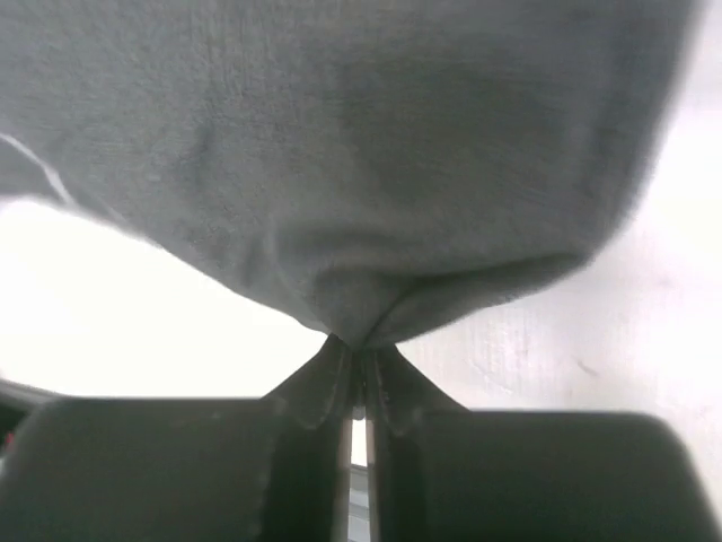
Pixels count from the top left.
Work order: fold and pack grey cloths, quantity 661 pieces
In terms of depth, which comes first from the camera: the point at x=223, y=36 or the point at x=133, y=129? point at x=223, y=36
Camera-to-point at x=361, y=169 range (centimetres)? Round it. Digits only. 21
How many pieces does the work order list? 661 pieces
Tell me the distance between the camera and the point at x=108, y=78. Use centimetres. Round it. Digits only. 23
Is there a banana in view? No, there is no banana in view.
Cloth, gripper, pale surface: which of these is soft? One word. Cloth
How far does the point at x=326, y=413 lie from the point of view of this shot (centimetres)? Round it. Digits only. 7
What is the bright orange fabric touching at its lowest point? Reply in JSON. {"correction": "The fabric is grey, not bright orange", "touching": "the gripper's fingertips"}
